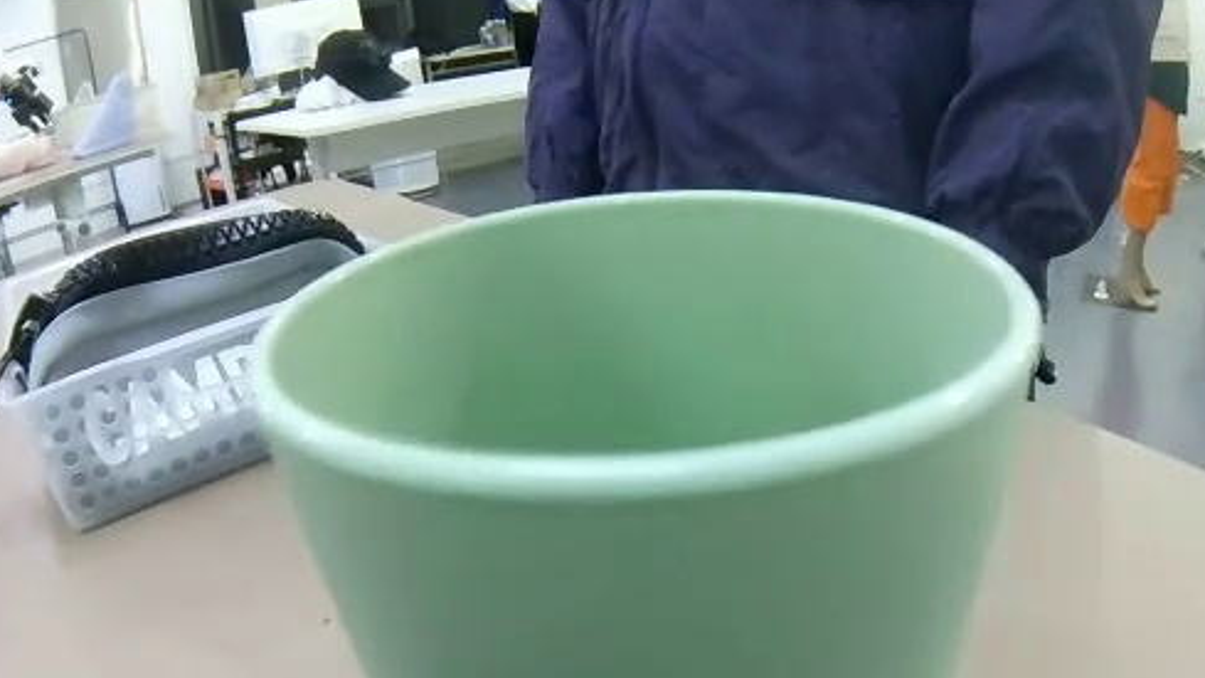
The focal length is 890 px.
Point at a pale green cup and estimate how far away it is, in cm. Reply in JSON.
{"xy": [742, 373], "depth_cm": 13.6}
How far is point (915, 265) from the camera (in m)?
0.108
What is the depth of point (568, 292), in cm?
12.8
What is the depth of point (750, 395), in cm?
13.7
